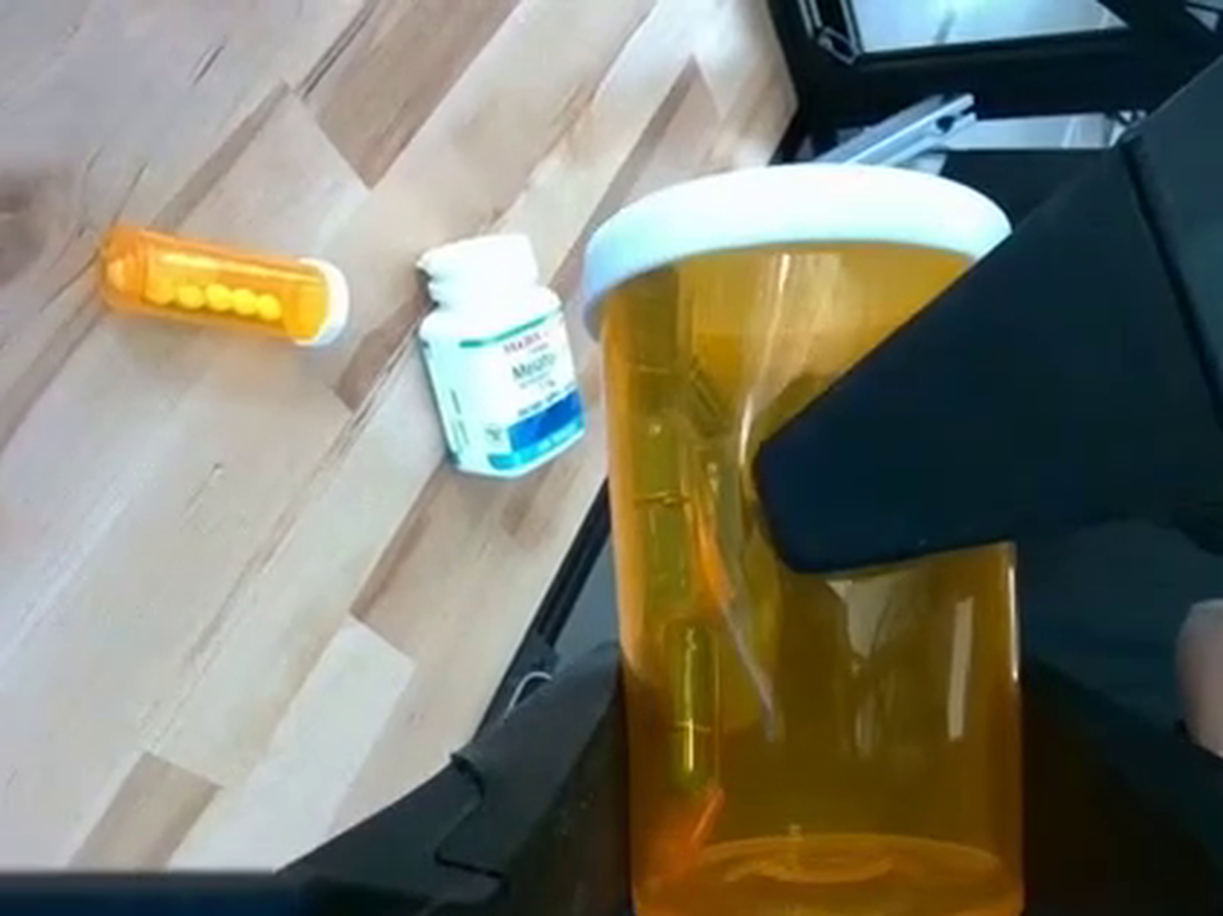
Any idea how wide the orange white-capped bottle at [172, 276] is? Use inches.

0.9 inches

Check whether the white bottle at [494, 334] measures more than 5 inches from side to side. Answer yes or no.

No

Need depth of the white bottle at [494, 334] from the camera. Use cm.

34.0 centimetres

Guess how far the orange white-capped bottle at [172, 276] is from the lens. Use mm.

258 millimetres

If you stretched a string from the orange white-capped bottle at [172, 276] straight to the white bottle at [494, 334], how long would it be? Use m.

0.107 metres

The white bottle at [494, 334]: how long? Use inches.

3.5 inches

